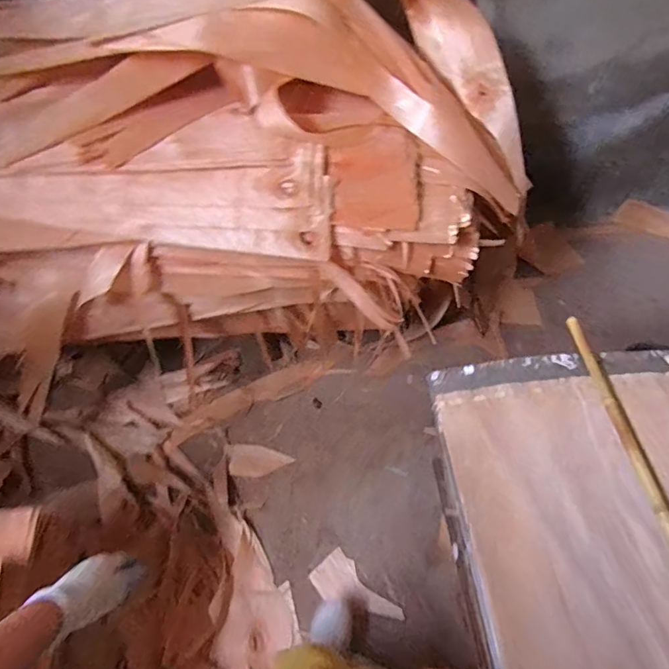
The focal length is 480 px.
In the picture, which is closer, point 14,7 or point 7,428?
point 14,7

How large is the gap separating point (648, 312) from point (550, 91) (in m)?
0.85

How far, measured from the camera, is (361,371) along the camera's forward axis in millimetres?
1583

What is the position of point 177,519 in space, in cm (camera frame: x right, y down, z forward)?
(-43.0, 50.6, 134.3)

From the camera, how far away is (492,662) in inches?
21.58

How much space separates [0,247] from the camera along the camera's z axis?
41.11 inches

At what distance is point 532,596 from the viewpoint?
1.917 feet

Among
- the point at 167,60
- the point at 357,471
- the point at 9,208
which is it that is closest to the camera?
the point at 9,208

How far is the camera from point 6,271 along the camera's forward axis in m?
1.11

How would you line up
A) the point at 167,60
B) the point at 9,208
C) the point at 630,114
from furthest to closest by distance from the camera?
the point at 630,114 → the point at 167,60 → the point at 9,208

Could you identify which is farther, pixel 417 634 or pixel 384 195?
pixel 417 634

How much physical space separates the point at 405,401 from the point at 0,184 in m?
1.19

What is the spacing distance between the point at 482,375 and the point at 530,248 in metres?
1.39

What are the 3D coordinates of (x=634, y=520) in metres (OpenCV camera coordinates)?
(0.366, 0.227, 0.593)

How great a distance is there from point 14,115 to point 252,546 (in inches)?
48.20

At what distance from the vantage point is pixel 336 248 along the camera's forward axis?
106.8 cm

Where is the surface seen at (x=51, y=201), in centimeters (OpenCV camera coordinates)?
(-61.7, -29.0, 105.4)

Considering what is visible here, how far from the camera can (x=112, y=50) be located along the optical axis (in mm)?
1104

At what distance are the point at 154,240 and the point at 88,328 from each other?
33.4 centimetres

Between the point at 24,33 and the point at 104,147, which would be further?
the point at 24,33

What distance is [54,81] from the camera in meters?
1.17

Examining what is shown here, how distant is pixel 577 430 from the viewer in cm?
65.9

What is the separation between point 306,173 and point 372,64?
312mm
